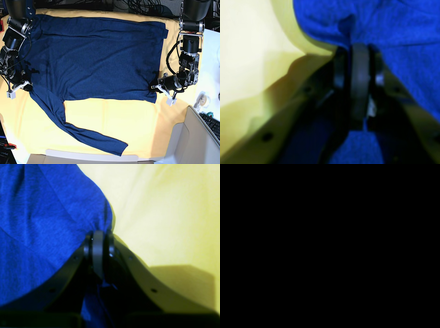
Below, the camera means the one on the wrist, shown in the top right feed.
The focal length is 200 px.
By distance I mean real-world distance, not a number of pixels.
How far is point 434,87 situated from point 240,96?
141mm

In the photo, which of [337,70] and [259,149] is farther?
[337,70]

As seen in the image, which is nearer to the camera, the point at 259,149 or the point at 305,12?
the point at 259,149

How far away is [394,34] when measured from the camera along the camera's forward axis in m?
0.14

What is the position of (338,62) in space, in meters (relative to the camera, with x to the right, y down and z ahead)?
(0.004, -0.009, 0.099)

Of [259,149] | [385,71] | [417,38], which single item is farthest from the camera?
[417,38]

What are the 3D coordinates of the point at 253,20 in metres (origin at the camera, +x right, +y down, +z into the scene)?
(-0.037, -0.031, 0.104)

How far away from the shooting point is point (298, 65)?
0.12 meters

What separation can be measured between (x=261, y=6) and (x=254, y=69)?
0.03 meters

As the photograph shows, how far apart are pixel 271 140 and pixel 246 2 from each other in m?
0.07

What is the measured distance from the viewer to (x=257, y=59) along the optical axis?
0.11 m

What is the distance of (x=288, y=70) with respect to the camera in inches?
4.60

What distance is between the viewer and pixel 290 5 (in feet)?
0.37

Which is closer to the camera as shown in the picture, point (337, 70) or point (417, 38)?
point (337, 70)

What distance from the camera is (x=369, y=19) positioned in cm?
12.9

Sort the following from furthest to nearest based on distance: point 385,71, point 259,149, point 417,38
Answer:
point 417,38 > point 385,71 > point 259,149

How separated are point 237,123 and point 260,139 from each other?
0.05 meters

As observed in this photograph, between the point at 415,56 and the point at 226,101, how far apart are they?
0.418 ft

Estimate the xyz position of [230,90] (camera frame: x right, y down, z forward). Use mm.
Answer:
(-47, 4, 106)

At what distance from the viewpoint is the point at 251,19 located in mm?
103

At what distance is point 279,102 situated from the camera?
0.12 m

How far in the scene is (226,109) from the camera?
0.11 m

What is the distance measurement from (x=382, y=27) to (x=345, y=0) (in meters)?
0.03
